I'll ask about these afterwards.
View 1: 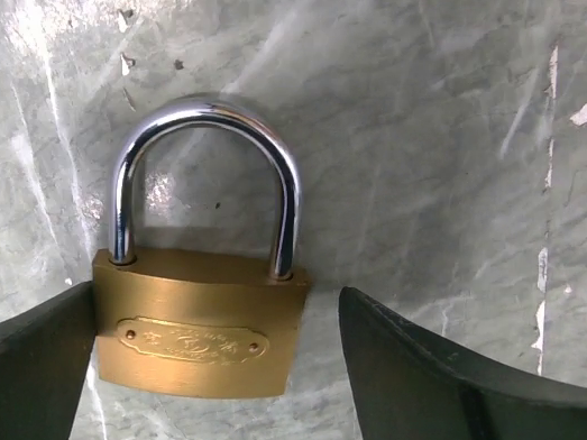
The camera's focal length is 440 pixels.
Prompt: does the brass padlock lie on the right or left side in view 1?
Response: left

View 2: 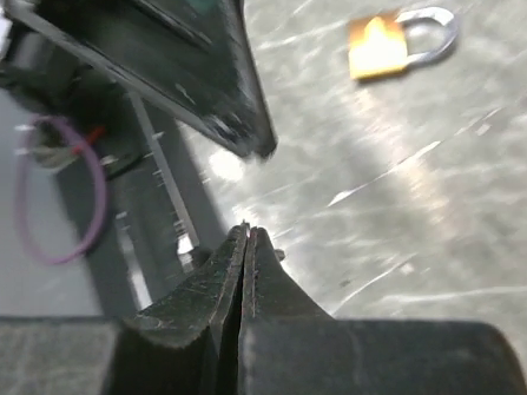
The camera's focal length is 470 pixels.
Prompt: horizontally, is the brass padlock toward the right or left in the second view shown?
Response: right

